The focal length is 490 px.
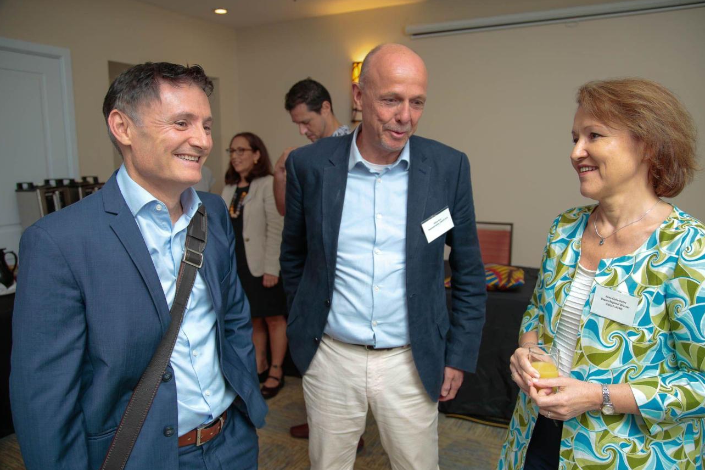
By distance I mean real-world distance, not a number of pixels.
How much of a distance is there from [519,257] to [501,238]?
312mm

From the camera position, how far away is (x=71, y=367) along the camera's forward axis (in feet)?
3.16

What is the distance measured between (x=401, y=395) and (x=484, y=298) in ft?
1.40

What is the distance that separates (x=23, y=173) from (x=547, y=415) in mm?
4490

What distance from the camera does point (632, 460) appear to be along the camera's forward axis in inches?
42.5

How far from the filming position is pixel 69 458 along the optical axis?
0.98 metres

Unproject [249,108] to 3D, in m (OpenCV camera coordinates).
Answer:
(-1.36, -1.66, 6.40)

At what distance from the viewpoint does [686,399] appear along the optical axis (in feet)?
3.25

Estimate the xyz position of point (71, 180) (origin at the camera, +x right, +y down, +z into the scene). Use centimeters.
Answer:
(-244, -47, 422)

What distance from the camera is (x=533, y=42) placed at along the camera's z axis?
4.65 m

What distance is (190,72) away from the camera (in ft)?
3.70

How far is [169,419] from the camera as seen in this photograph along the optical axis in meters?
1.09

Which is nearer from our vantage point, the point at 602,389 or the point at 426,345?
the point at 602,389

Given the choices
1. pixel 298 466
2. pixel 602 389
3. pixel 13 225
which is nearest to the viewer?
pixel 602 389

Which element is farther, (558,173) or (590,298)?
(558,173)

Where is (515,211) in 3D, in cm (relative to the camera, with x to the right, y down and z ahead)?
(167, -24, 496)

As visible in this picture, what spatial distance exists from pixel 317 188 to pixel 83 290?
0.81 meters

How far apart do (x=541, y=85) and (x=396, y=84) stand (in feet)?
12.4

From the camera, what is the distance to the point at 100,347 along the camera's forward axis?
1.00m

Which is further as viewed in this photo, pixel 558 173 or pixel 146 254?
pixel 558 173

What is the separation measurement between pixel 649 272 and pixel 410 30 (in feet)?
15.2

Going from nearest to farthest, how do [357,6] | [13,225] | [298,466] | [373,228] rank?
1. [373,228]
2. [298,466]
3. [13,225]
4. [357,6]

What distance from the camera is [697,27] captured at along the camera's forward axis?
408 centimetres
